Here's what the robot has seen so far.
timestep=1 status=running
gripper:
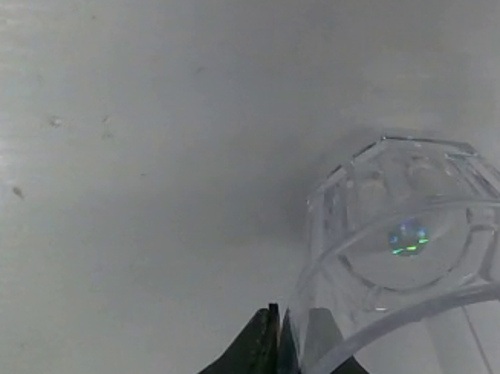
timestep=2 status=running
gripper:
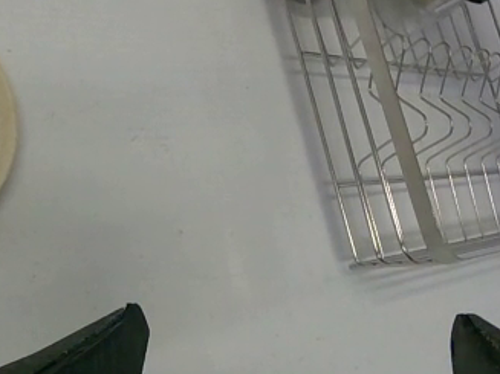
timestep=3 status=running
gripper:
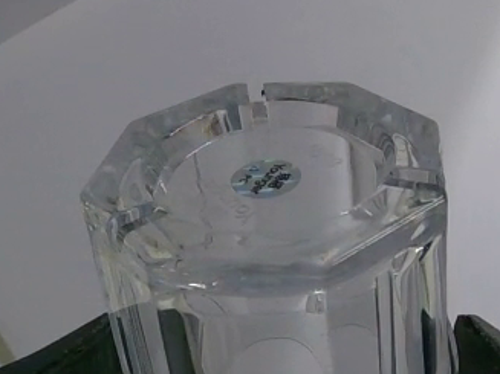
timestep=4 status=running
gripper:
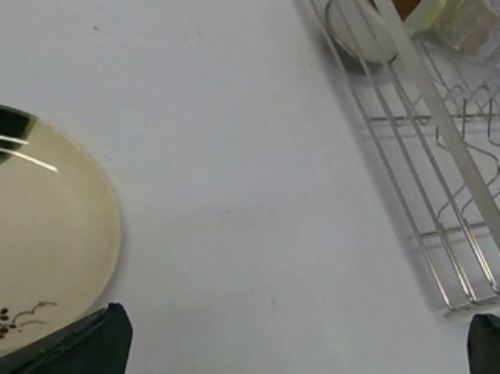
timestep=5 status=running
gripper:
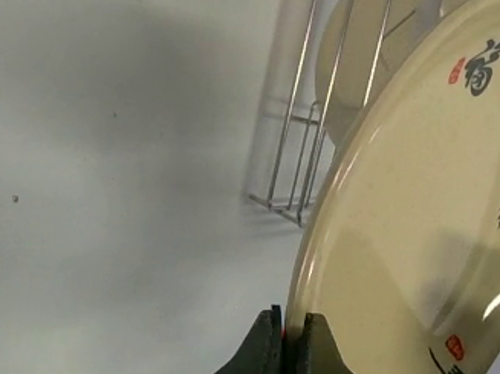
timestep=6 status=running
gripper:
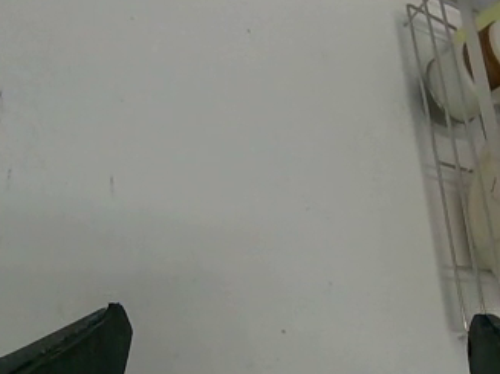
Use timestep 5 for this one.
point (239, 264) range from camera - 44.2 cm.
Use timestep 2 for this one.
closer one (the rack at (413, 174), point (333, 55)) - The rack at (413, 174).
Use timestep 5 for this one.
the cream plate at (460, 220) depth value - 20.8 cm.
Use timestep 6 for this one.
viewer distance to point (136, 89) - 46.7 cm.
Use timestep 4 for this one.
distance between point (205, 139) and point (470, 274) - 24.4 cm.
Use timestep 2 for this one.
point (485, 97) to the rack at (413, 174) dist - 34.8 cm.
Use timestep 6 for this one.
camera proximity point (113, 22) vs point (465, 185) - Point (113, 22).
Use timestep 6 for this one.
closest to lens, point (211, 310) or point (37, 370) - Point (37, 370).
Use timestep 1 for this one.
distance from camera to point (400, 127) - 20.8 cm.
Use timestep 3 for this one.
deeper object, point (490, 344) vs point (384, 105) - Point (384, 105).
